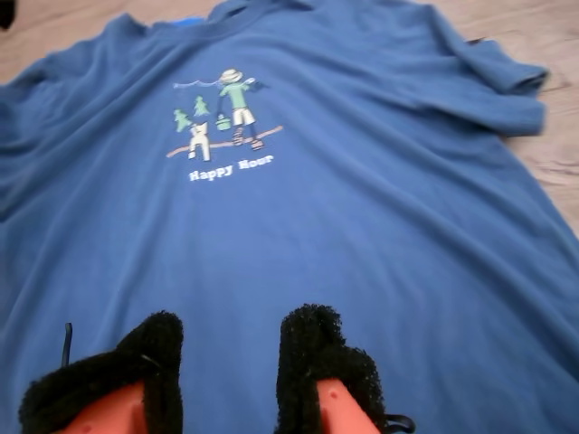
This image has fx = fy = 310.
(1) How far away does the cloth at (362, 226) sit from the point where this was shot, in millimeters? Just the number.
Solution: 246
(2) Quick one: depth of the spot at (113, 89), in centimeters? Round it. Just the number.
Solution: 34
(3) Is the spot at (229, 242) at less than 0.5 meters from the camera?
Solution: Yes
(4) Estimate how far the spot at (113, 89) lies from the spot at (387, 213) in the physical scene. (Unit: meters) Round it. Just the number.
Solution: 0.31
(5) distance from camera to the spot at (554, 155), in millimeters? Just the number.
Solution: 262
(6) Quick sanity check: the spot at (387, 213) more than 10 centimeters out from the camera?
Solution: Yes
